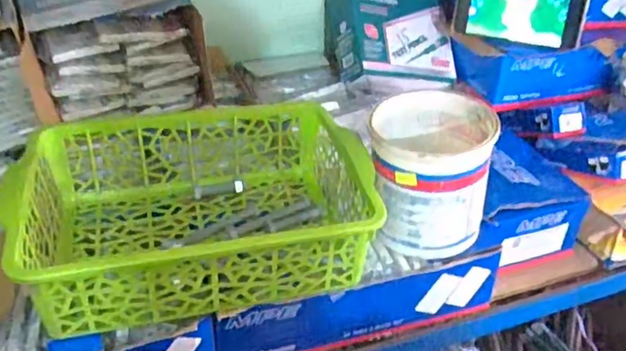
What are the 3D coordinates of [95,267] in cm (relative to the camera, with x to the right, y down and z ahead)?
(-15.8, 6.8, 44.7)

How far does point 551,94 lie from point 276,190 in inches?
17.19

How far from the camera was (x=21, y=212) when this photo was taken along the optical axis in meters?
0.476

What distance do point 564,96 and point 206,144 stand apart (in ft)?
1.697

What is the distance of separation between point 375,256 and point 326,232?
0.117 metres

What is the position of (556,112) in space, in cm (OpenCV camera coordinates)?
(31.8, -8.2, 76.6)

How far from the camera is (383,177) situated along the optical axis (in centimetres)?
54.9

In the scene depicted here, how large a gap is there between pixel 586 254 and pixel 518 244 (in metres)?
0.119

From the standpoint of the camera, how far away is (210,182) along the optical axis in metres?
0.648

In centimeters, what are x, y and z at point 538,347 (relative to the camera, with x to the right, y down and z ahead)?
(45.5, 34.7, 118.7)

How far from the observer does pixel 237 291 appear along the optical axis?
49.7cm

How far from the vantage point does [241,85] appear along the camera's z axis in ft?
2.790

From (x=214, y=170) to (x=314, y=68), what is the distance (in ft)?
1.029

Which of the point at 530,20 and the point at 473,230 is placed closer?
the point at 473,230

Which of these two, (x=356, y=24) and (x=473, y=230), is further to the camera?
(x=356, y=24)

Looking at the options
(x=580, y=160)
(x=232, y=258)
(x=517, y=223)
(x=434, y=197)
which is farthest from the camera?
(x=580, y=160)

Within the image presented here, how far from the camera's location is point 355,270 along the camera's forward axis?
0.522m

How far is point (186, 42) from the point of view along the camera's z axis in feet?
2.391

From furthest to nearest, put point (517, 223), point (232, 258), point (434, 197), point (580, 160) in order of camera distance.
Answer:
point (580, 160), point (517, 223), point (434, 197), point (232, 258)

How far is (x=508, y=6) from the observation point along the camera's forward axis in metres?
0.794

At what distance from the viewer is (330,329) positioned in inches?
22.49

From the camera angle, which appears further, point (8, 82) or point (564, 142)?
point (564, 142)

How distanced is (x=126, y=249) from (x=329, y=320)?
0.668 feet
